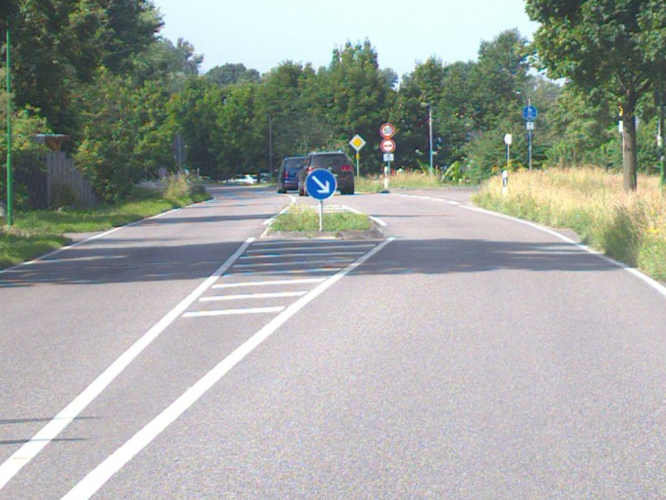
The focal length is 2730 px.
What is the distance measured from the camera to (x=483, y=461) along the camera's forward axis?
13693 millimetres

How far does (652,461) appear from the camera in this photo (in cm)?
1381

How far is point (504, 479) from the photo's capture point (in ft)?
42.4

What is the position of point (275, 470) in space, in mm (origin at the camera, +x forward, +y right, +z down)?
(13192, -279, 1055)

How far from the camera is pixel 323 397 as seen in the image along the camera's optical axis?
1737 cm

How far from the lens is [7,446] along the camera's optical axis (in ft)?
47.8

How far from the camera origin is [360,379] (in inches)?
736

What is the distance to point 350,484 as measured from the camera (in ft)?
41.9

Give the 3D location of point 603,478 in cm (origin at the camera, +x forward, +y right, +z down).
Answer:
(1288, 128, 107)

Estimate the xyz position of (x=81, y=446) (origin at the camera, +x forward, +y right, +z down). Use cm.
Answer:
(1452, -133, 103)

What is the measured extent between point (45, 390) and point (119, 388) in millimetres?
512

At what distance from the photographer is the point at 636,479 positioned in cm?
1296

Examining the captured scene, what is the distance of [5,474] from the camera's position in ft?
43.0
